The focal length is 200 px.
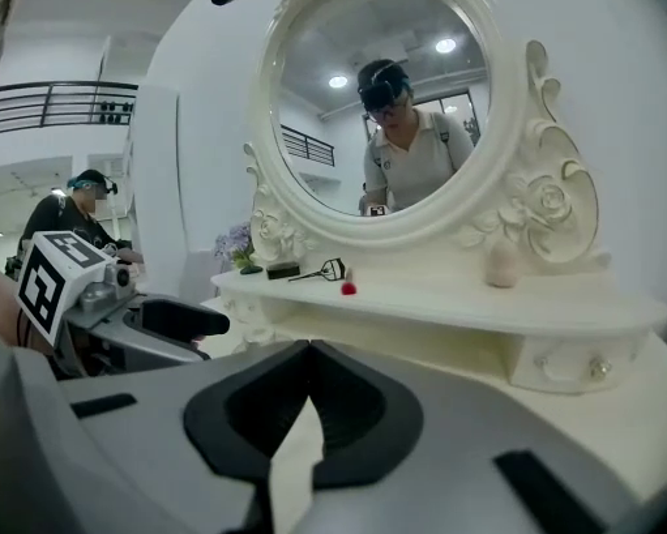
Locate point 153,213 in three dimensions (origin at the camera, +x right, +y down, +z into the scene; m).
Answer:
(-0.895, -0.252, 0.723)

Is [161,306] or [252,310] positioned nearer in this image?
[161,306]

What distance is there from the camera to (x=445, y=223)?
25.3 centimetres

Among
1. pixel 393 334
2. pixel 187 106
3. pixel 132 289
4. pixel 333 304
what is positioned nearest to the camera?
pixel 132 289

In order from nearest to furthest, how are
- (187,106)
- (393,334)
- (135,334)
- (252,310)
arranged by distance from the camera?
(135,334) < (393,334) < (252,310) < (187,106)

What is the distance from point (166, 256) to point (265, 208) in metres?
0.787

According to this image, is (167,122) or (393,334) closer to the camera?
(393,334)

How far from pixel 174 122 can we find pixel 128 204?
80.5cm

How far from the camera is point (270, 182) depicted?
39.2cm

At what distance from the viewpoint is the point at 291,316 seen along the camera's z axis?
40.5cm

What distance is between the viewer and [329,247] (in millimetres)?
366

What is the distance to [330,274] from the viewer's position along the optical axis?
0.325 m

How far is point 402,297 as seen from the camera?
236 millimetres

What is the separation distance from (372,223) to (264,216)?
27.0cm

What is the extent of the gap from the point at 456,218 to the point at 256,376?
0.284m

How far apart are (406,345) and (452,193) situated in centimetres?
21.9

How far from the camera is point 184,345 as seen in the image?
0.116 metres

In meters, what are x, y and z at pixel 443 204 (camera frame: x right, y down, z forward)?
(0.149, -0.081, 0.245)

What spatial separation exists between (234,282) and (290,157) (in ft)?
0.999

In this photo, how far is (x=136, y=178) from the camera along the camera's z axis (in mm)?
626

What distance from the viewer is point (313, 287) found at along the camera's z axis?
0.985 feet

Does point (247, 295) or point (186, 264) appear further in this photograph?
point (186, 264)

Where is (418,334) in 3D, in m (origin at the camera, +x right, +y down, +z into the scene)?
(0.132, 0.106, 0.296)
